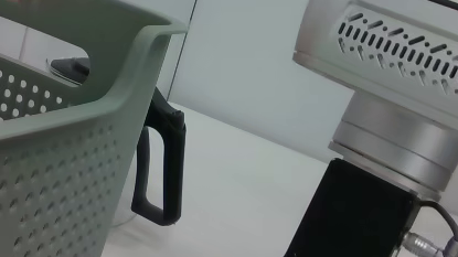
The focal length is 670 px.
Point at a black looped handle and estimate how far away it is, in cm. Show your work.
Location: (164, 119)
Opposite edges: (155, 222), (166, 100)
Apparent size = √((166 − 155)² + (222 − 100)²) = 122 px
Real size ≈ 9.7 cm
Depth = focal length × real size ÷ apparent size = 670 × 9.7 ÷ 122 = 53.3 cm
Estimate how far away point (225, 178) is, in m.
0.731
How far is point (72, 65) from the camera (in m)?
0.521
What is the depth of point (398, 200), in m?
0.313
